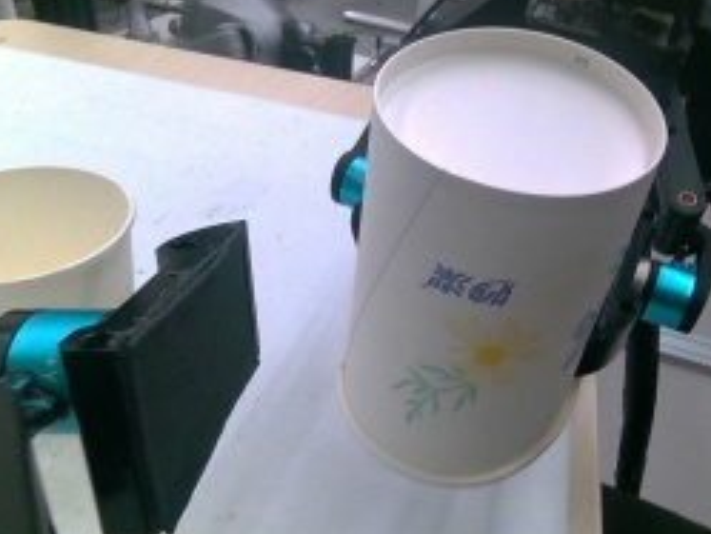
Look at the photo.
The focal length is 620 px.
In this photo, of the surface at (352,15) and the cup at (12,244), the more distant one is the surface at (352,15).
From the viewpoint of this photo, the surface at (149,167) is 16in away.
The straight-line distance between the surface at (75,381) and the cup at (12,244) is 8in.
